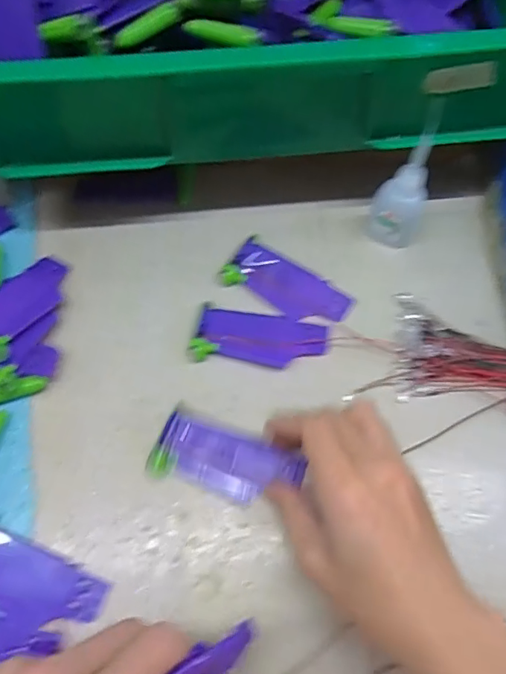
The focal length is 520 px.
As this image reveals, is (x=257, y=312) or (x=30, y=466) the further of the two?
(x=257, y=312)

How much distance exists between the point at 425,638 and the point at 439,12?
0.36 metres

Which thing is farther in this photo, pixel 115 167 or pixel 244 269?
pixel 244 269

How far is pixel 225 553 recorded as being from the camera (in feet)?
0.97

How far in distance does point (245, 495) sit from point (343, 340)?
0.396 ft

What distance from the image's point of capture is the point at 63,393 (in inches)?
13.04

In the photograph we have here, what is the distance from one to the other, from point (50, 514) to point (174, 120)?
26.1cm

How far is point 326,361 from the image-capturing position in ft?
1.14

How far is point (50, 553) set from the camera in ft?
0.96

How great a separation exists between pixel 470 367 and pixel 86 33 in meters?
0.30

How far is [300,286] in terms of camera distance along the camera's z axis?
365 millimetres

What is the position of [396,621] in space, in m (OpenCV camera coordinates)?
(0.063, 0.124, 0.227)

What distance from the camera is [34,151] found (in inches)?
12.79

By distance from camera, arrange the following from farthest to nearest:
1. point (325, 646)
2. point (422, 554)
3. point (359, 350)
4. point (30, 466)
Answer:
1. point (359, 350)
2. point (30, 466)
3. point (325, 646)
4. point (422, 554)

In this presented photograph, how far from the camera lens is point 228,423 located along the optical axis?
0.33 meters

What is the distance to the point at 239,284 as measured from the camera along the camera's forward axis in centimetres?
36.4

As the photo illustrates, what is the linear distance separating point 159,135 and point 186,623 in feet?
0.98

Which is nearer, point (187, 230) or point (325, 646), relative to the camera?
point (325, 646)

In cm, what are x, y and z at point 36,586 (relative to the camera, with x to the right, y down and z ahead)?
(-11.9, 13.6, 28.4)

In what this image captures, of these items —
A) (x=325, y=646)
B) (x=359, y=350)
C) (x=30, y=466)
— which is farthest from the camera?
(x=359, y=350)

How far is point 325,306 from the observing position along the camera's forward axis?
36.1cm

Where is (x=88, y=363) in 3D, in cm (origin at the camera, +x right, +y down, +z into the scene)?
(-10.7, 1.7, 33.8)

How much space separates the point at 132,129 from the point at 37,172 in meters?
0.07
